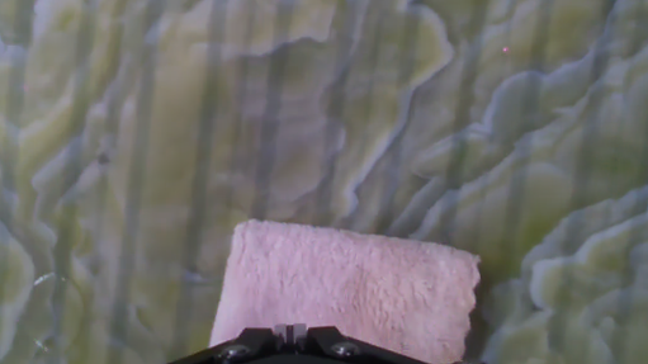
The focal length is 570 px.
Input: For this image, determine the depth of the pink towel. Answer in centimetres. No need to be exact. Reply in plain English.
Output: The pink towel sits 30cm from the camera.
